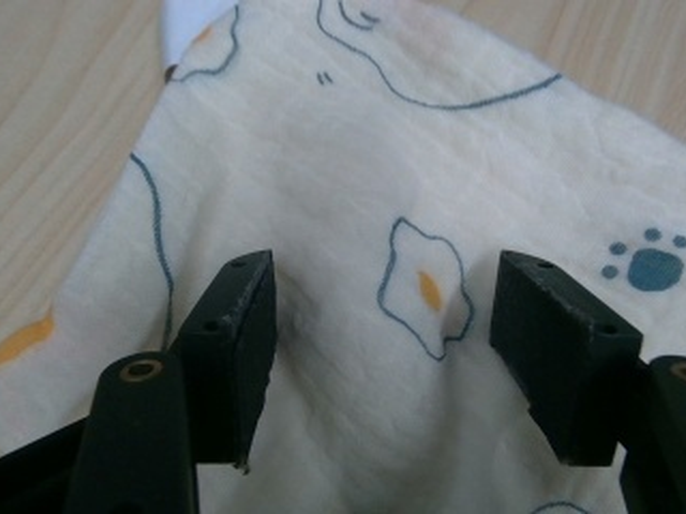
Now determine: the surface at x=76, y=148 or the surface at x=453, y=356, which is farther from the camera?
The surface at x=76, y=148.
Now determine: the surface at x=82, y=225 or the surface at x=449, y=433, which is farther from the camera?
The surface at x=82, y=225.
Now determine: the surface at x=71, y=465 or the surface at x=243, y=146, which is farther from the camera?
The surface at x=243, y=146.
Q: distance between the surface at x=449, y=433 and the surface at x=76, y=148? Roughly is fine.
133 mm.
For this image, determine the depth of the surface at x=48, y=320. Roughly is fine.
120 mm.
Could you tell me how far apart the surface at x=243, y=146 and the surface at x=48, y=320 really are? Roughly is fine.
70 mm.
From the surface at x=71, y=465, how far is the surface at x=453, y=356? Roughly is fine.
76 mm.
